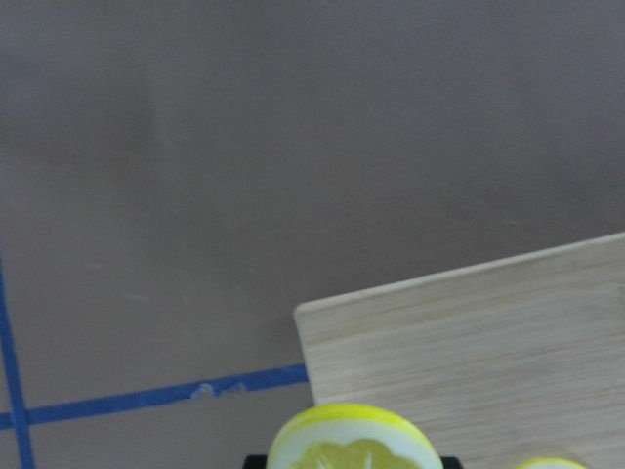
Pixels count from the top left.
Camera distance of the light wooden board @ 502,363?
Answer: It's about 8.8 inches away.
